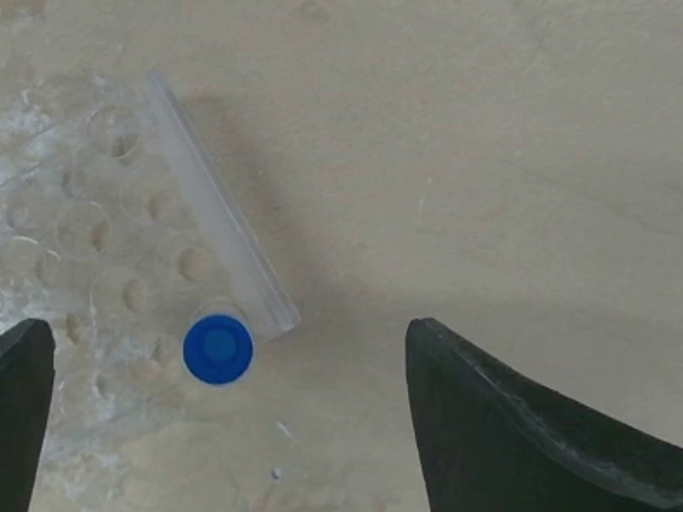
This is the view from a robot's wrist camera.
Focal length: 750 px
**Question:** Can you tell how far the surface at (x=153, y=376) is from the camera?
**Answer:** It's about 216 mm away.

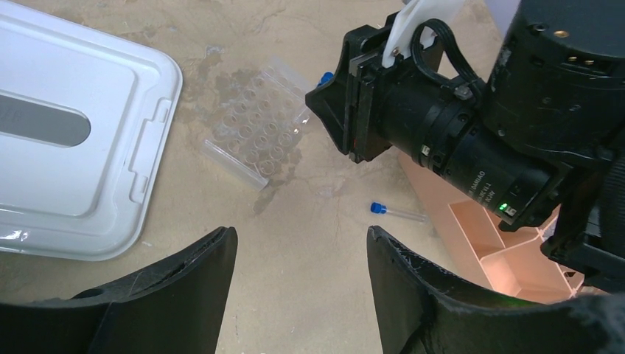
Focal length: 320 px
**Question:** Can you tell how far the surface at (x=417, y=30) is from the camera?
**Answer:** It's about 183 mm away.

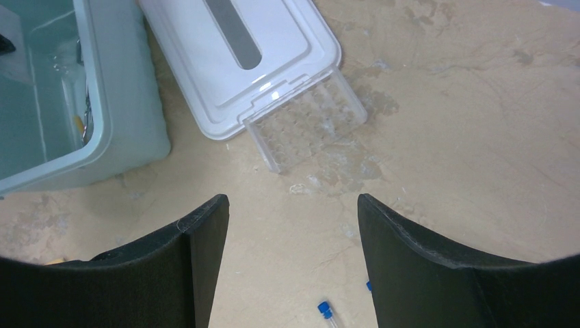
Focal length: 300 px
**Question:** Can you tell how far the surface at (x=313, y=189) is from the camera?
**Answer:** It's about 377 mm away.

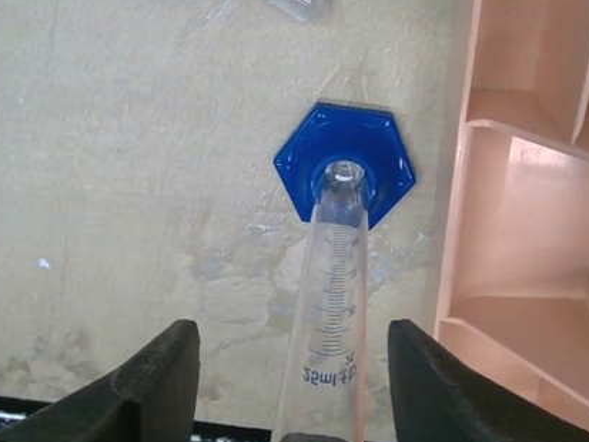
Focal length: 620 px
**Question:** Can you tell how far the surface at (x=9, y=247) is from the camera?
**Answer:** It's about 297 mm away.

